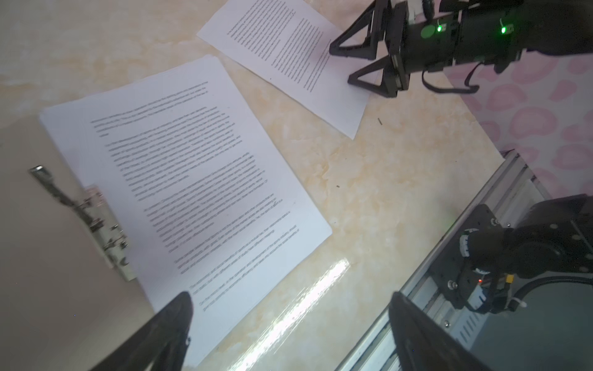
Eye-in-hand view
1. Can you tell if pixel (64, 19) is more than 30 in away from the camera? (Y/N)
N
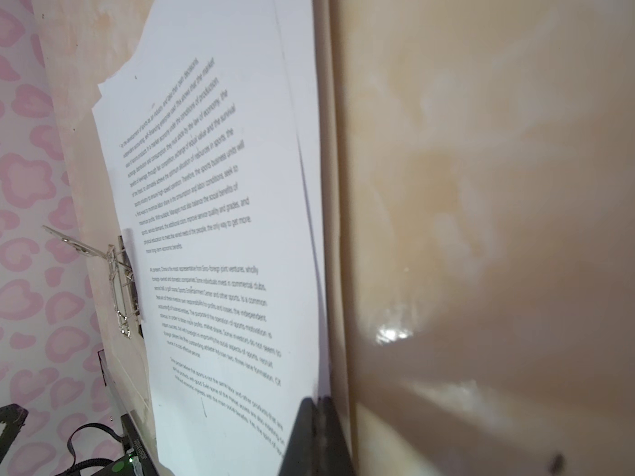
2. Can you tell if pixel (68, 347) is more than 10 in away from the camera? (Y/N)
Y
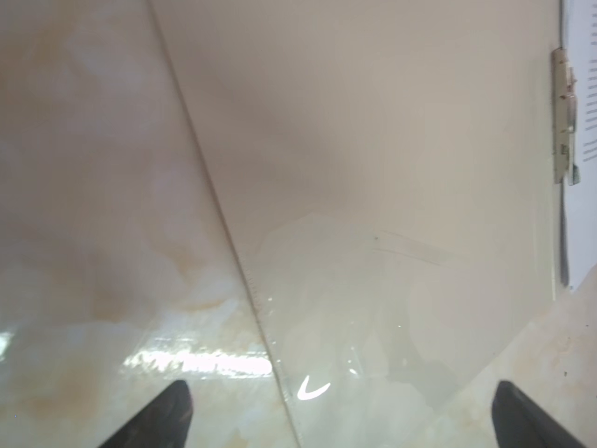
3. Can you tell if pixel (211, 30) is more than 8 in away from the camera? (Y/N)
N
